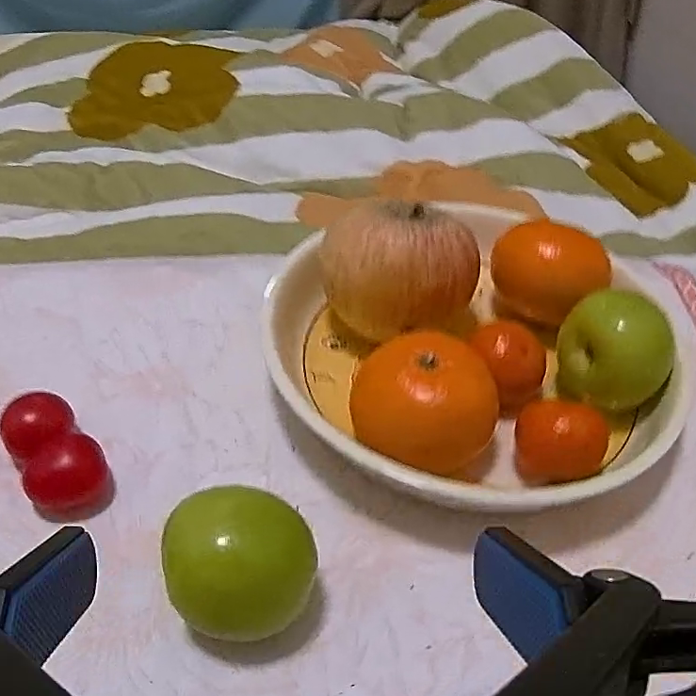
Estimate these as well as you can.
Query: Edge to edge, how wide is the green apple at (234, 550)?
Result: 4.9 centimetres
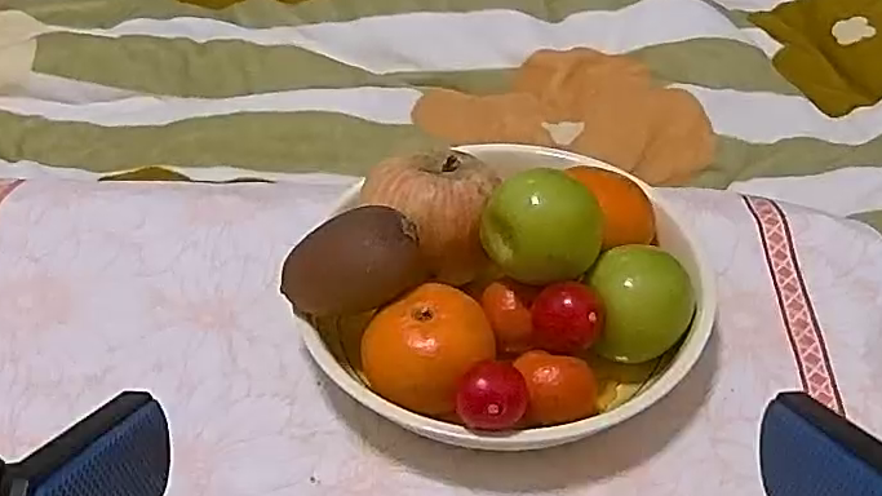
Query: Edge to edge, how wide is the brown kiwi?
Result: 4.3 centimetres
